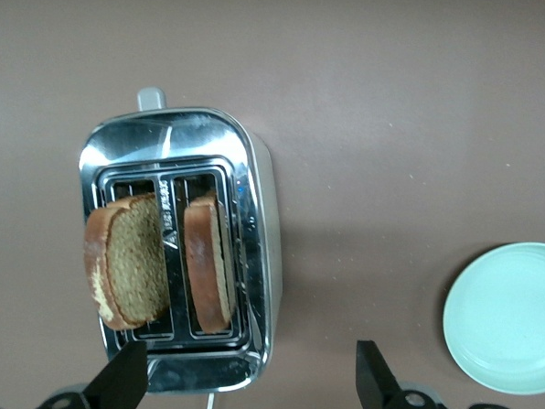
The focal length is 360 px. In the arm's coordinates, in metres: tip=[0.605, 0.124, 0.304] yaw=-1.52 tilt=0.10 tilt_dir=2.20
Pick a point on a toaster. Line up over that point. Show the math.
Toaster: pixel (182, 154)
Going straight down, the gripper lands at: (286, 227)
Error right in the picture ≈ -0.073 m
Error up in the picture ≈ 0.094 m
Picture right, in the arm's axes = (cos(yaw), sin(yaw)) = (cos(-1.52), sin(-1.52)) = (0.051, -0.999)
Picture up, in the arm's axes = (-sin(yaw), cos(yaw)) = (0.999, 0.051)
Move = error right · picture right + error up · picture up = -0.073 · (0.051, -0.999) + 0.094 · (0.999, 0.051) = (0.090, 0.078) m
Goal = tip + move = (0.605, 0.124) + (0.090, 0.078) = (0.695, 0.202) m
Length of the move = √(0.090² + 0.078²) = 0.119 m
Lined up to begin with (within 0.02 m)? 0.119 ≥ 0.02, so no
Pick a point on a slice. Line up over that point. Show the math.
Slice: pixel (122, 242)
Going straight down, the gripper lands at: (286, 227)
Error right in the picture ≈ -0.116 m
Error up in the picture ≈ 0.027 m, after correcting for the viewing angle (in raw pixels, the point is below the landing spot)
Picture right, in the arm's axes = (cos(yaw), sin(yaw)) = (cos(-1.52), sin(-1.52)) = (0.051, -0.999)
Picture up, in the arm's axes = (-sin(yaw), cos(yaw)) = (0.999, 0.051)
Move = error right · picture right + error up · picture up = -0.116 · (0.051, -0.999) + 0.027 · (0.999, 0.051) = (0.021, 0.117) m
Goal = tip + move = (0.605, 0.124) + (0.021, 0.117) = (0.626, 0.241) m
Length of the move = √(0.021² + 0.117²) = 0.119 m
Lined up to begin with (within 0.02 m)? 0.119 ≥ 0.02, so no
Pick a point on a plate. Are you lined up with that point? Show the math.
Plate: pixel (505, 303)
Going straight down, the gripper lands at: (286, 227)
Error right in the picture ≈ 0.284 m
Error up in the picture ≈ -0.101 m
Picture right, in the arm's axes = (cos(yaw), sin(yaw)) = (cos(-1.52), sin(-1.52)) = (0.051, -0.999)
Picture up, in the arm's axes = (-sin(yaw), cos(yaw)) = (0.999, 0.051)
Move = error right · picture right + error up · picture up = 0.284 · (0.051, -0.999) + (-0.101) · (0.999, 0.051) = (-0.086, -0.289) m
Goal = tip + move = (0.605, 0.124) + (-0.086, -0.289) = (0.519, -0.165) m
Length of the move = √((-0.086)² + (-0.289)²) = 0.302 m
Lined up (within 0.02 m)? 0.302 ≥ 0.02, so no
